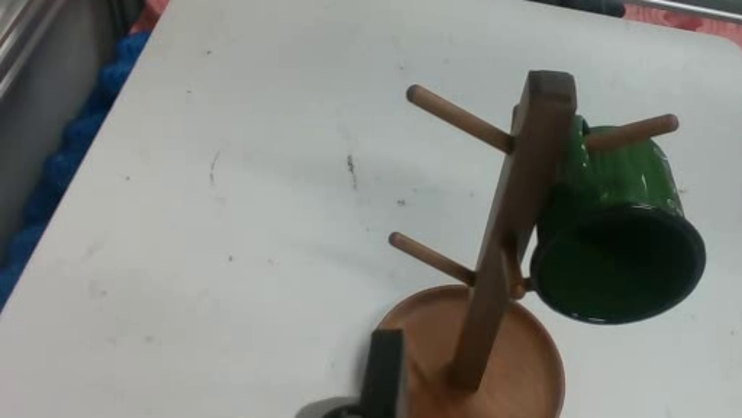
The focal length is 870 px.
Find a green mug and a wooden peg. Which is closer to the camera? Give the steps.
Green mug: at (619, 256), depth: about 50.5 cm
Wooden peg: at (420, 96), depth: about 41.5 cm
Comparison: 41.5 < 50.5
Answer: wooden peg
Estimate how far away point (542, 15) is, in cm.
94.6
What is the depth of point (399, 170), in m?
0.781
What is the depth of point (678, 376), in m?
0.689
